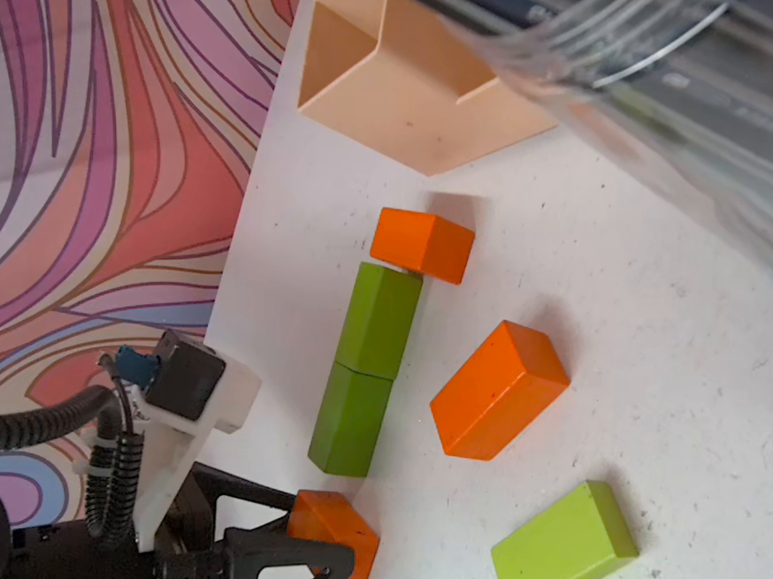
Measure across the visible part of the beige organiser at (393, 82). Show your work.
Real span ≈ 13.0 cm
Opposite edges: (309, 31), (517, 141)
Span in the image = √((517 - 309)² + (141 - 31)²) = 235 px
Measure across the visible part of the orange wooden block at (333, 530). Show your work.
Real span ≈ 6.3 cm
Opposite edges: (296, 497), (372, 565)
Span in the image = √((372 - 296)² + (565 - 497)²) = 102 px
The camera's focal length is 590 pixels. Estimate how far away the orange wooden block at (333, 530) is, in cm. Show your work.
Depth = focal length · real span / span in the image = 590 · 6.3 / 102 = 36.4 cm
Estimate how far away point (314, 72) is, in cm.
32.4
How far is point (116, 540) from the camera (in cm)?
27.6
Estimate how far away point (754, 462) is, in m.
0.200
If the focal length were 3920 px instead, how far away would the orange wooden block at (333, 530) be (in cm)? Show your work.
Depth = focal length · real span / span in the image = 3920 · 6.3 / 102 = 242.1 cm
